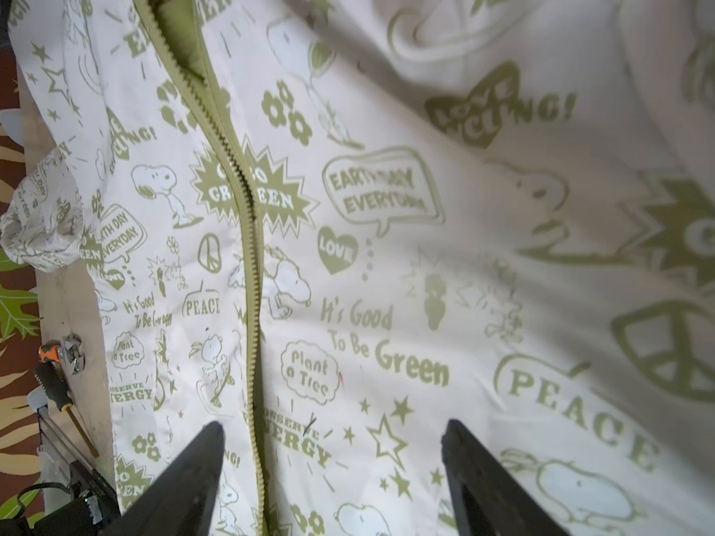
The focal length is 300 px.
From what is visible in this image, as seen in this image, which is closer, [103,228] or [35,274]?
[103,228]

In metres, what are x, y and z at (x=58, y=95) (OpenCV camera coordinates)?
(-0.244, -0.131, 0.223)

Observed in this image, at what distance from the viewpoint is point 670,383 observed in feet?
0.35

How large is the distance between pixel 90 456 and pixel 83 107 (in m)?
0.48

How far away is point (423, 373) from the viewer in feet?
0.51

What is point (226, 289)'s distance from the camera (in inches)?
8.97

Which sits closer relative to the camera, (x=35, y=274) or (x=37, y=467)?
(x=35, y=274)

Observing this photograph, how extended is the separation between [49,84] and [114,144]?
0.292ft

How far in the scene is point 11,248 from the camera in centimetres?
39.4

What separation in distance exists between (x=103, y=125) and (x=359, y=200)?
0.22 m

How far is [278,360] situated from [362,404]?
0.07 m

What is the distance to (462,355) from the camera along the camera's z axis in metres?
0.14

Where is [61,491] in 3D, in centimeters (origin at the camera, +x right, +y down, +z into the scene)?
(-51.9, 36.7, 48.2)

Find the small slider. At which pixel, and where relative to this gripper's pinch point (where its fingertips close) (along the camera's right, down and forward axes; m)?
[250,186], offset (-0.065, -0.103, 0.104)

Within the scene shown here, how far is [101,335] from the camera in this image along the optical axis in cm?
37.0

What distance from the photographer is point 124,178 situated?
220mm

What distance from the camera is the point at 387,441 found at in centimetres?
16.2

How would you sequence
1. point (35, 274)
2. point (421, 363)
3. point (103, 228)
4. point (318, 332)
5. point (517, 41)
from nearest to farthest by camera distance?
point (517, 41) < point (421, 363) < point (318, 332) < point (103, 228) < point (35, 274)
